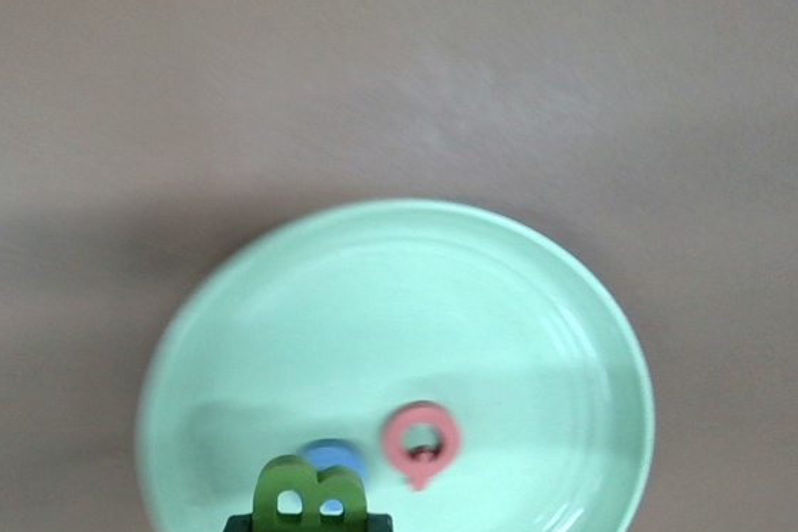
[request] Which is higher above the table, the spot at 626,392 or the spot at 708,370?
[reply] It's the spot at 626,392.
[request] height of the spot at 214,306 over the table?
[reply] Its height is 2.2 cm.
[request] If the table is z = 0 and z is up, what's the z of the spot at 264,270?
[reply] It's 1.5 cm up.
